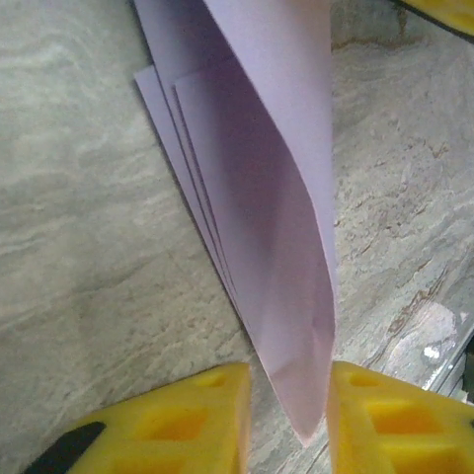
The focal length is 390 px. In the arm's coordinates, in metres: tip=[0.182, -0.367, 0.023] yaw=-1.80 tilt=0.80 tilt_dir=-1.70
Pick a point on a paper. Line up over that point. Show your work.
Paper: at (234, 89)
Going straight down, the gripper lands at: (268, 371)
Offset right in the image ≈ -0.007 m
Offset up in the image ≈ 0.067 m
Image right, in the arm's axes = (cos(yaw), sin(yaw)) = (cos(-1.80), sin(-1.80)) = (-0.227, -0.974)
Image up, in the arm's axes = (-sin(yaw), cos(yaw)) = (0.974, -0.227)
Move = offset right * image right + offset up * image up = -0.007 * (-0.227, -0.974) + 0.067 * (0.974, -0.227) = (0.067, -0.008) m
New position = tip + move = (0.182, -0.367) + (0.067, -0.008) = (0.249, -0.375) m
Distance to move = sqrt(0.067^2 + (-0.008)^2) = 0.067 m
Already lined up (within 0.02 m)? 0.067 >= 0.02, so no
